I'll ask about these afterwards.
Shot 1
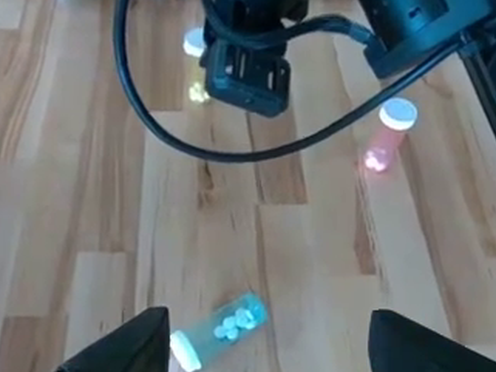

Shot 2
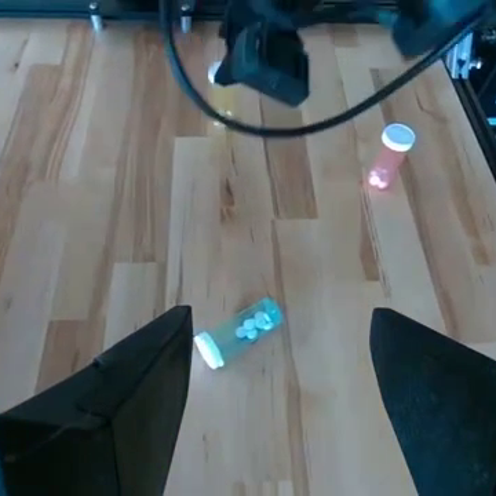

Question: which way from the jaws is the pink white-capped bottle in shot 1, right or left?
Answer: right

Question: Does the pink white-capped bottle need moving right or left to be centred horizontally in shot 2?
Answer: left

